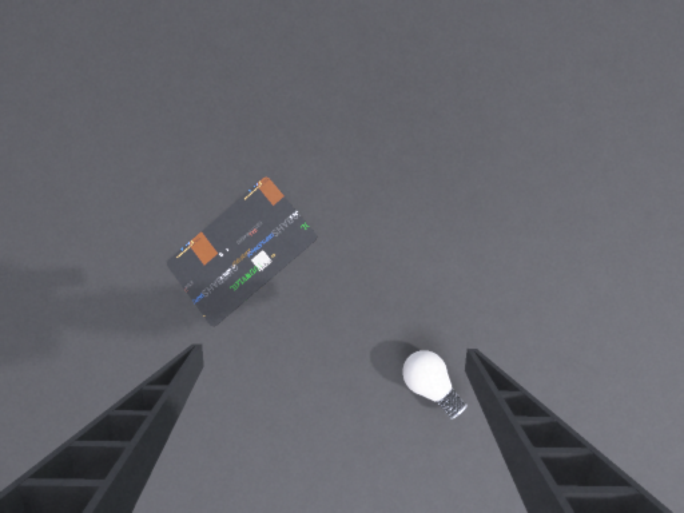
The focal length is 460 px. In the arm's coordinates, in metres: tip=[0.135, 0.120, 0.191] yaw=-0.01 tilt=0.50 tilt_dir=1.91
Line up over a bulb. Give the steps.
Bulb: at (432, 381)
Where the gripper would land: (367, 348)
Gap right in the picture ≈ 0.036 m
Gap up in the picture ≈ -0.015 m
Picture right, in the arm's axes = (cos(yaw), sin(yaw)) = (cos(-0.01), sin(-0.01)) = (1.000, -0.010)
Picture up, in the arm's axes = (-sin(yaw), cos(yaw)) = (0.010, 1.000)
Move = gap right * picture right + gap up * picture up = 0.036 * (1.000, -0.010) + (-0.015) * (0.010, 1.000) = (0.036, -0.015) m
Target = tip + move = (0.135, 0.120) + (0.036, -0.015) = (0.171, 0.105) m
Distance to move = sqrt(0.036^2 + (-0.015)^2) = 0.039 m
Lined up already (within 0.02 m)? 0.039 >= 0.02, so no
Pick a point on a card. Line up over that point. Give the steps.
Card: at (241, 251)
Where the gripper would land: (367, 348)
Gap right in the picture ≈ -0.080 m
Gap up in the picture ≈ 0.058 m
Picture right, in the arm's axes = (cos(yaw), sin(yaw)) = (cos(-0.01), sin(-0.01)) = (1.000, -0.010)
Picture up, in the arm's axes = (-sin(yaw), cos(yaw)) = (0.010, 1.000)
Move = gap right * picture right + gap up * picture up = -0.080 * (1.000, -0.010) + 0.058 * (0.010, 1.000) = (-0.079, 0.059) m
Target = tip + move = (0.135, 0.120) + (-0.079, 0.059) = (0.056, 0.179) m
Distance to move = sqrt((-0.079)^2 + 0.059^2) = 0.099 m
Lined up already (within 0.02 m)? 0.099 >= 0.02, so no
